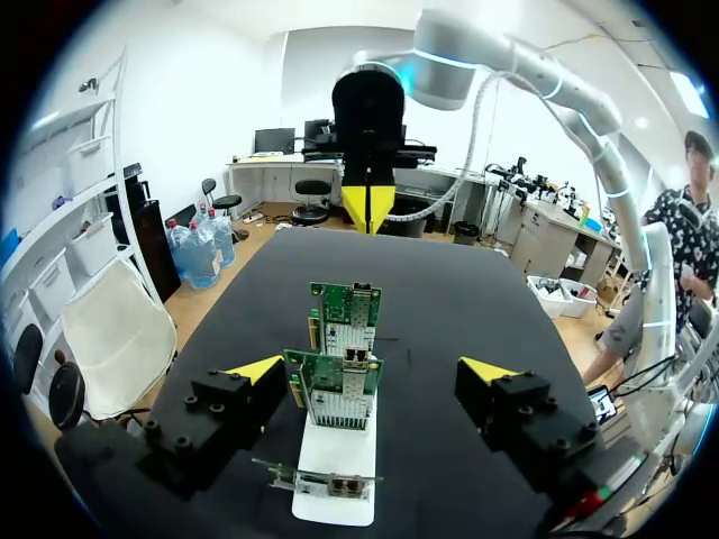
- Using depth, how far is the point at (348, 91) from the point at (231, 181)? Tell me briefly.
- That's roughly 284.8 cm.
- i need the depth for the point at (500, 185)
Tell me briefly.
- Around 211.1 cm.
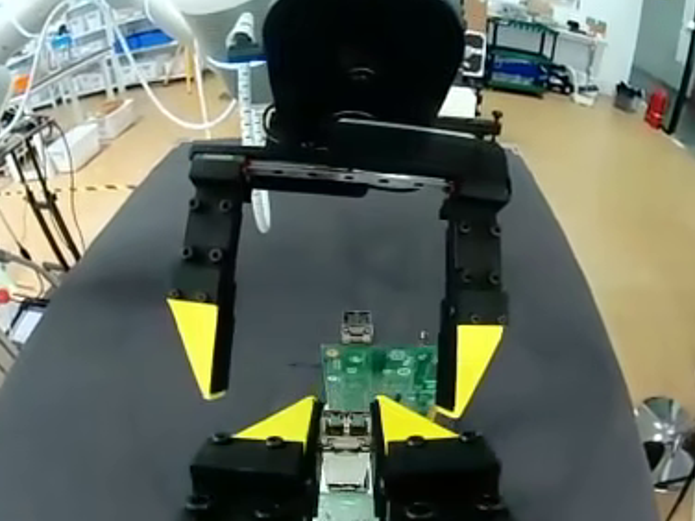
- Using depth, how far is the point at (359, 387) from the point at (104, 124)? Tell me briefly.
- That's roughly 345.2 cm.
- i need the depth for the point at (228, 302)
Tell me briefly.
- Around 14.5 cm.
